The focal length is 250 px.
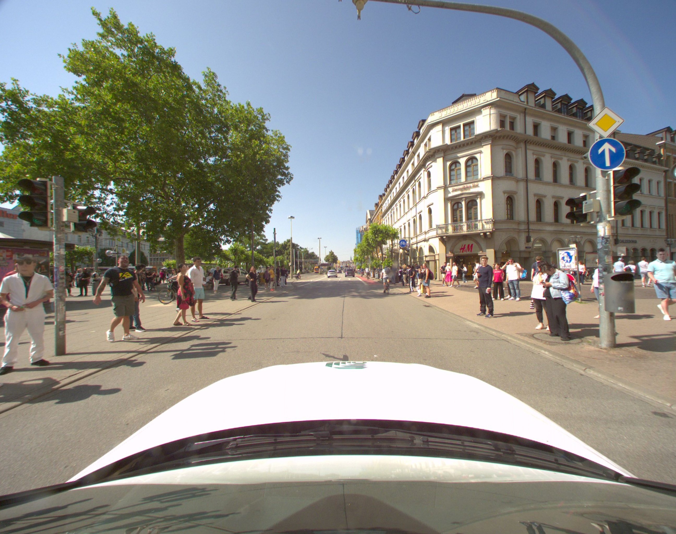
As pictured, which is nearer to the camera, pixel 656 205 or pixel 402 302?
pixel 402 302

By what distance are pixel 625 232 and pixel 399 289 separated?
2973 cm

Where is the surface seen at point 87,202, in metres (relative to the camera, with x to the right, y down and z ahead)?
(-18.83, -4.61, 18.68)

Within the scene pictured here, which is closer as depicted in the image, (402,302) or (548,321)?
(548,321)

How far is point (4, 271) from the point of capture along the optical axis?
10.3 meters

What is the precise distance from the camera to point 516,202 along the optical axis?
2282 centimetres

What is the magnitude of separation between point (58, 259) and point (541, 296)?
392 inches

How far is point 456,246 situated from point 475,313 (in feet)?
58.6

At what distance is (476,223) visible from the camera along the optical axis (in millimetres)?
22076

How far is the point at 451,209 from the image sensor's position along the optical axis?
2444 centimetres

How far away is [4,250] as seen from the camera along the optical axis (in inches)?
406

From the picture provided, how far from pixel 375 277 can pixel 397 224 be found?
11.6 meters

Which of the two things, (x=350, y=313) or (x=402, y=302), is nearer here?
(x=350, y=313)

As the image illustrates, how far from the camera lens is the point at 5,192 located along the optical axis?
15.8 m

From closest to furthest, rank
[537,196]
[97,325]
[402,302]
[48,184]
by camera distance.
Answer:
[48,184] < [97,325] < [402,302] < [537,196]

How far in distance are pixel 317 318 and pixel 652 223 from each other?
45.4 metres

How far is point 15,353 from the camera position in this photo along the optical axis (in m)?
4.85

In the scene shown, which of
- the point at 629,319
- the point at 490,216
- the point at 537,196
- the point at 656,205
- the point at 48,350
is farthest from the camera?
the point at 656,205

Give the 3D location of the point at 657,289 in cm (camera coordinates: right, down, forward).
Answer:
(823, 61, 662)

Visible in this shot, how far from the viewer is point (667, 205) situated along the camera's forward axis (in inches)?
1246

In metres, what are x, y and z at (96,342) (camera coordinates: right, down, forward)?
(-5.40, 1.66, 5.54)

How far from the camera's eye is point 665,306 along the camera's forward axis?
26.2ft

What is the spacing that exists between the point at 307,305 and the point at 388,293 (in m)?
5.99
